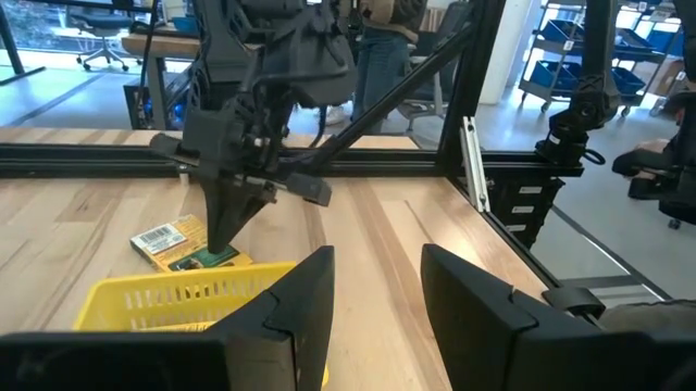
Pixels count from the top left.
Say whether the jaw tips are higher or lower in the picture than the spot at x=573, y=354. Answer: higher
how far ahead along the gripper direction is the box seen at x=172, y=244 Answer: ~23.4 centimeters
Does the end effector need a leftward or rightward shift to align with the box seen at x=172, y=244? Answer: left
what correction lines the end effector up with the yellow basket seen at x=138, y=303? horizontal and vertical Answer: 17.3 centimeters to the left, then 11.1 centimeters down
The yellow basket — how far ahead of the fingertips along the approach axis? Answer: ~12.7 centimeters
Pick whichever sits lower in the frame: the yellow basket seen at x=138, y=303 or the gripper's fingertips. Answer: the yellow basket seen at x=138, y=303
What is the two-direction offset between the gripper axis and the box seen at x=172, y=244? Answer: 19.9 centimeters to the left, then 11.7 centimeters down
